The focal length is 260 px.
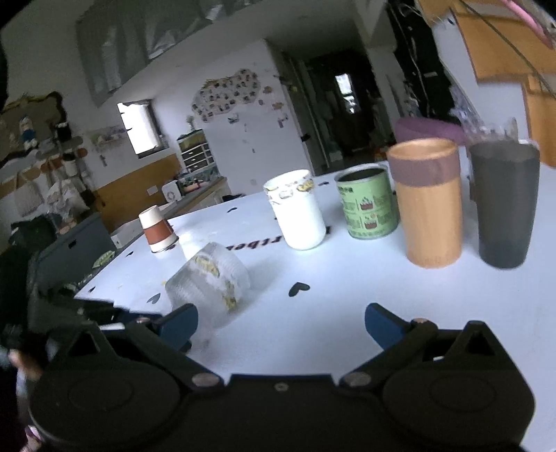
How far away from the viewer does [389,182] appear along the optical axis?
0.293m

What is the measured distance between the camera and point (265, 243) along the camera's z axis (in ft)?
1.355

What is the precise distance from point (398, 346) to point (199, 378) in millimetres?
58

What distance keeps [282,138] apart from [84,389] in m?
2.905

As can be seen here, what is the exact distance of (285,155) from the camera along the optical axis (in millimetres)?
2791

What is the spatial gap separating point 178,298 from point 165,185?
8.959ft

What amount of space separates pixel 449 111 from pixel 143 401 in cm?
110.7

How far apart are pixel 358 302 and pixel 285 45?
343.7 centimetres

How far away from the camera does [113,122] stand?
6.922ft

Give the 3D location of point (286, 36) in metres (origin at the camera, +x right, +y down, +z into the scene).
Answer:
(0.024, -2.329, 2.253)

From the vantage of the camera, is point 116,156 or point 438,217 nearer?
point 438,217

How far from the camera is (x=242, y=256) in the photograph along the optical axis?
0.403 metres

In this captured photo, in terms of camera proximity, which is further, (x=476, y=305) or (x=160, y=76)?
(x=160, y=76)

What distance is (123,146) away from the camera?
7.378 ft

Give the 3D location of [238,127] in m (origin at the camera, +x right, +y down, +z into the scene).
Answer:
(-0.519, -1.301, 2.723)

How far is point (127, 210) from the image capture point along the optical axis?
2235 mm

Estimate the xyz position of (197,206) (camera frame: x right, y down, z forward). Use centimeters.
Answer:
(-88.3, -35.6, 250.5)

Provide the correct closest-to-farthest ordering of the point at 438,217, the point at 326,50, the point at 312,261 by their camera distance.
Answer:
the point at 438,217 < the point at 312,261 < the point at 326,50

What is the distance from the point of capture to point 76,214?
5.102 ft

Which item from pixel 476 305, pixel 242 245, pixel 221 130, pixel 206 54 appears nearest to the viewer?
pixel 476 305

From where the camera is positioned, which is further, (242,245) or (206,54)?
(206,54)

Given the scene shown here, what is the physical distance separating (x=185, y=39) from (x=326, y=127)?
2.890 meters

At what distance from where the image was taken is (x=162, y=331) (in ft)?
0.308
